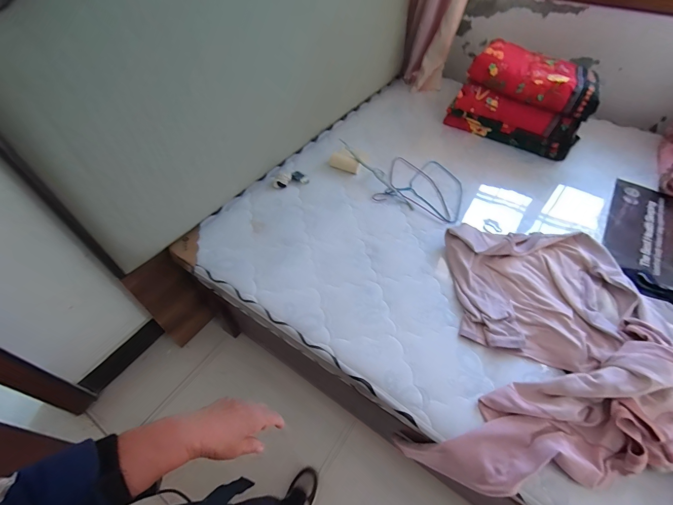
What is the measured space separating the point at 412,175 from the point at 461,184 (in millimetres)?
191

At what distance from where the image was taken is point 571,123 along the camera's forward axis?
1.204 meters

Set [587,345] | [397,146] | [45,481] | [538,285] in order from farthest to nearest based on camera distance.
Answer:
[397,146] > [538,285] > [587,345] > [45,481]

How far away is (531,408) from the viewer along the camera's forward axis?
66.8 centimetres

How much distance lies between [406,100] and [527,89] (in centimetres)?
58.8

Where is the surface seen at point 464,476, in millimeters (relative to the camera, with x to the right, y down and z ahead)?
(260, 455, 638)

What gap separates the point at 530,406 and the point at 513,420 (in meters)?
0.048

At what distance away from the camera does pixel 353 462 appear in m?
1.044

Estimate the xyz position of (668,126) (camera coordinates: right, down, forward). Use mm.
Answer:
(1457, -553, 1377)

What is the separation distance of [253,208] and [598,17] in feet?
5.805

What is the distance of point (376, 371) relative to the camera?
76.8 centimetres

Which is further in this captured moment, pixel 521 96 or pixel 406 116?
pixel 406 116

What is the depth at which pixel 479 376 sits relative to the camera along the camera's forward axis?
2.489 ft

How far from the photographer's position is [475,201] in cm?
116.3

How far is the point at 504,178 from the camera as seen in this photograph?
1.332 m

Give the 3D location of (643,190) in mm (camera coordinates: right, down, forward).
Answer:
(1156, -232, 1180)

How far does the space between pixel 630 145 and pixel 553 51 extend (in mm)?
593

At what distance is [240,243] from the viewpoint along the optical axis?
99.7 centimetres

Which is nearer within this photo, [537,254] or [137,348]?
[537,254]

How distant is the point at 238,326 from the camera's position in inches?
50.19

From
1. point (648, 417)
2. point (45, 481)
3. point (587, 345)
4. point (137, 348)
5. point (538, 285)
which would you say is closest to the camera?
point (45, 481)

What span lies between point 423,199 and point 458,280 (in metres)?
0.366

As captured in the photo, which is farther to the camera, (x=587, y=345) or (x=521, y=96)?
(x=521, y=96)
